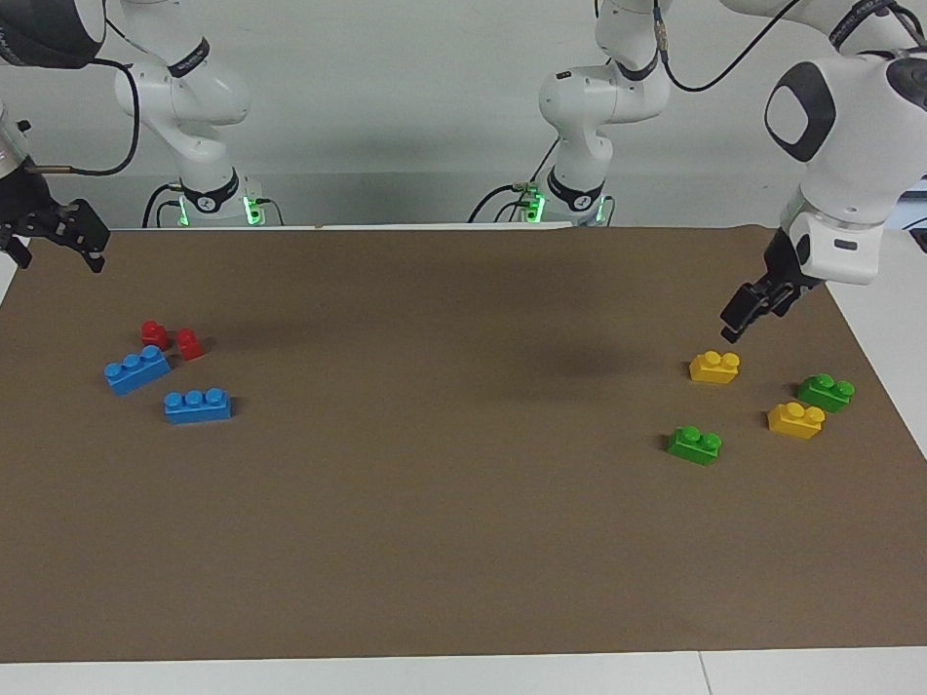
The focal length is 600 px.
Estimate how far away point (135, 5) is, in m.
0.959
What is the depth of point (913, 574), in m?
0.860
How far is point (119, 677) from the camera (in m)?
0.763
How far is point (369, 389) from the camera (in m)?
1.016
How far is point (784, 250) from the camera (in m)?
0.672
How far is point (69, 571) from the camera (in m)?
0.838
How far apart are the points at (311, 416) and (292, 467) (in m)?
0.092
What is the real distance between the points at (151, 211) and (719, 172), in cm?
174.0
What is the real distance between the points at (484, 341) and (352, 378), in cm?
24.9
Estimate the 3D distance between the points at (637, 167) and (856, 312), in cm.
95.4
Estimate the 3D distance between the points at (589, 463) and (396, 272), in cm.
50.3
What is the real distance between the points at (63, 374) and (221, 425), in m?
0.300
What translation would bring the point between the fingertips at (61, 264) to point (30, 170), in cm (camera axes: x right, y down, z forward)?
3.9, -7.9, -12.5
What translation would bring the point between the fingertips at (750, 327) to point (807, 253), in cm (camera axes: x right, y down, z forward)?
-4.9, -6.9, -18.4
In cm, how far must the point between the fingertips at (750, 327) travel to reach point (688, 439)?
21.5
